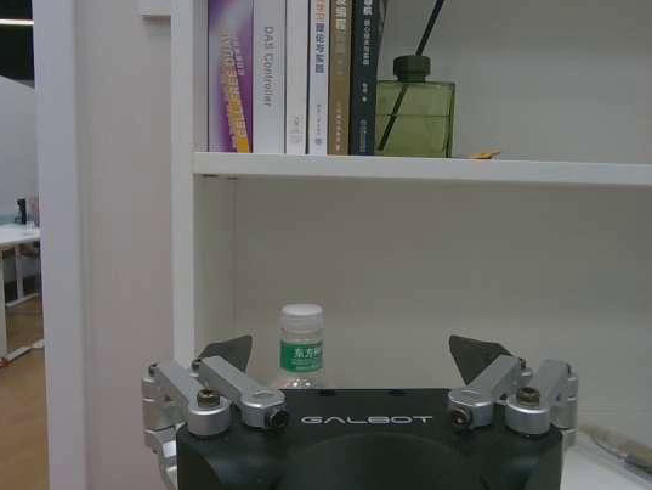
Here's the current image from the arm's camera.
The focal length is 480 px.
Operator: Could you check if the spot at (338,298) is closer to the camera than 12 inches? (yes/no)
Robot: No
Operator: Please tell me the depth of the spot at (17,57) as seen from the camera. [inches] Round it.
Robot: Approximately 173 inches
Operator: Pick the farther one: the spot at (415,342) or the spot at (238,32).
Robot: The spot at (415,342)
